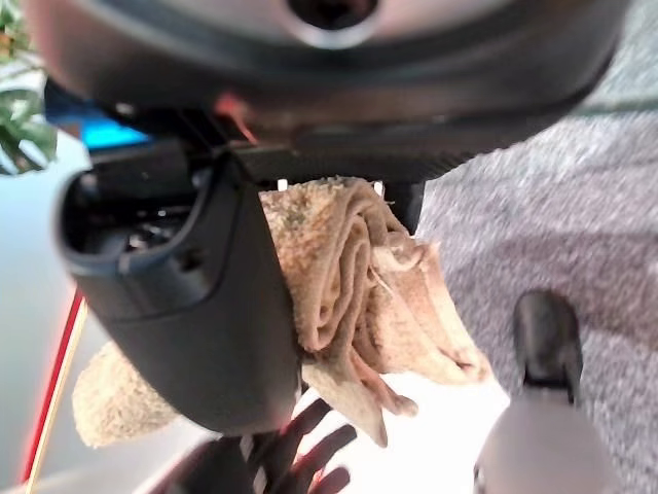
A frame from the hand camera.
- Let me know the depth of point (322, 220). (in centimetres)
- approx. 8.6 cm
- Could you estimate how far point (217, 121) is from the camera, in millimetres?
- approx. 55 mm
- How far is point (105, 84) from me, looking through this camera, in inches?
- approx. 1.8 in
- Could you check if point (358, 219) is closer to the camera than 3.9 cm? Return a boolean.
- false
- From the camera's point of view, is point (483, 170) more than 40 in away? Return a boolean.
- false
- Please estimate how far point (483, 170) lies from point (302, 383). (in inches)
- approx. 18.9 in
